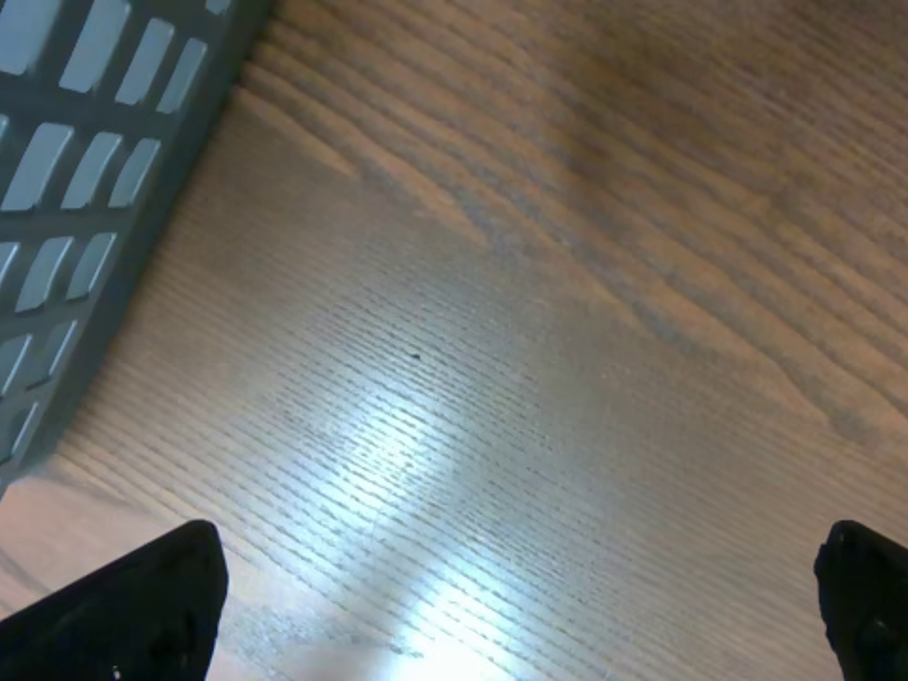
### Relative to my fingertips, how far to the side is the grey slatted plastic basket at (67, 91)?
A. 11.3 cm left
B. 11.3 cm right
A.

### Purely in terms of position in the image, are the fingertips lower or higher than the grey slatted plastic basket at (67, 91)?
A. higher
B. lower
B.

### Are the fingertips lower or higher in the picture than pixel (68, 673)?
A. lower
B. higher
B.

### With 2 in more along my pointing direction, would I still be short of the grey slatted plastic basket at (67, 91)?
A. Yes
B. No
A.

